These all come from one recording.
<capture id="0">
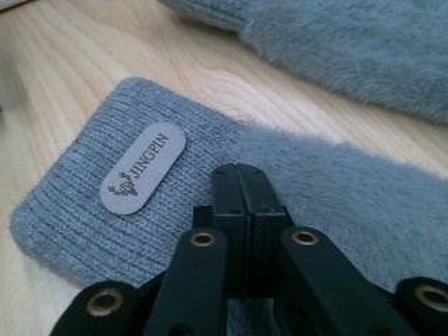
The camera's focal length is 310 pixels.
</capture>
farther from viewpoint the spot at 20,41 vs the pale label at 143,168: the spot at 20,41
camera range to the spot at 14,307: 0.11 m
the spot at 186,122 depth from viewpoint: 0.11 m
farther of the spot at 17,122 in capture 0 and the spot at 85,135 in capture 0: the spot at 17,122 in capture 0
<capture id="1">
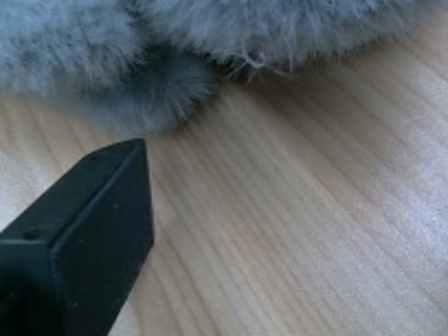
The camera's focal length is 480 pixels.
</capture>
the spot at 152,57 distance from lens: 0.10 m
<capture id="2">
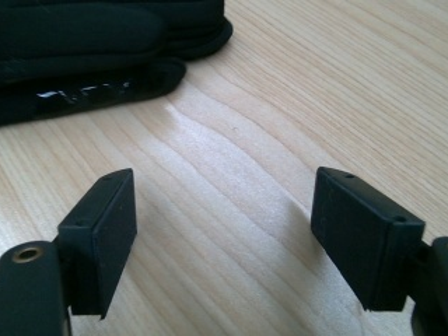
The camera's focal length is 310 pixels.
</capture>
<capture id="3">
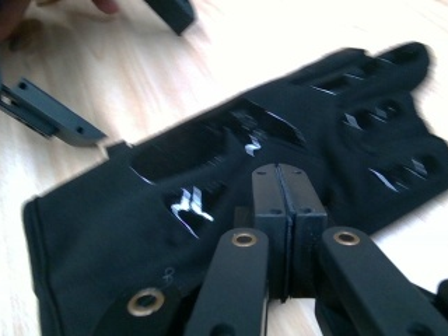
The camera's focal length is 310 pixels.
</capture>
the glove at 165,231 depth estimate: 0.11 m
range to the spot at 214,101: 0.17 m
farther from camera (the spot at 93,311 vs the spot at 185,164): the spot at 185,164
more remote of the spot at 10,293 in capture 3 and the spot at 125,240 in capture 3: the spot at 10,293 in capture 3
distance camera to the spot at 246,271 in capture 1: 0.10 m
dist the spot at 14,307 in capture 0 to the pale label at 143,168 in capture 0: 0.07 m
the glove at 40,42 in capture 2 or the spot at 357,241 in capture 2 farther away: the glove at 40,42 in capture 2
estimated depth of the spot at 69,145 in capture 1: 0.12 m
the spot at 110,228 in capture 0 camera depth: 0.10 m
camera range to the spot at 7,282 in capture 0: 0.12 m
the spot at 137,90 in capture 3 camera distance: 0.18 m
